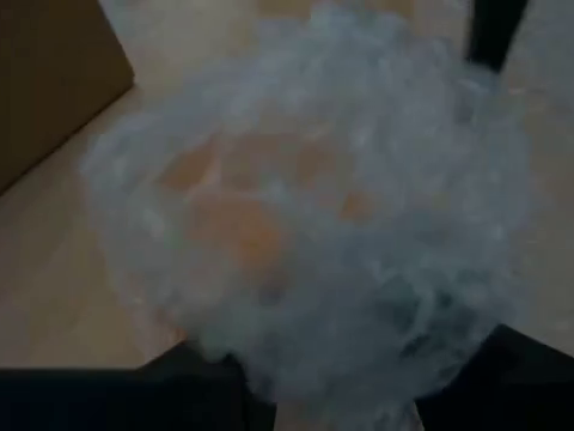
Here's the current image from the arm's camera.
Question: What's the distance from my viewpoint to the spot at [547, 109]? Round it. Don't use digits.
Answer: Twenty-three centimetres

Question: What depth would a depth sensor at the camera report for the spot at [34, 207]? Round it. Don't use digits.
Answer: Twenty-four centimetres

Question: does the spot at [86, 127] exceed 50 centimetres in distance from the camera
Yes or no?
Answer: No

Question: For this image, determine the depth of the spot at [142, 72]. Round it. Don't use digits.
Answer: Thirty-two centimetres

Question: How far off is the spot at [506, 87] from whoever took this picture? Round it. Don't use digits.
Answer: Twenty-four centimetres

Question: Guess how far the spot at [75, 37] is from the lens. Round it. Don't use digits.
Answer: Twenty-six centimetres

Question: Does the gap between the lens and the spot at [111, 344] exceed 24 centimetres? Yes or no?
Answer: No

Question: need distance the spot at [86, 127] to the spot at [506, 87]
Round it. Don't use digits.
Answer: Twenty-nine centimetres

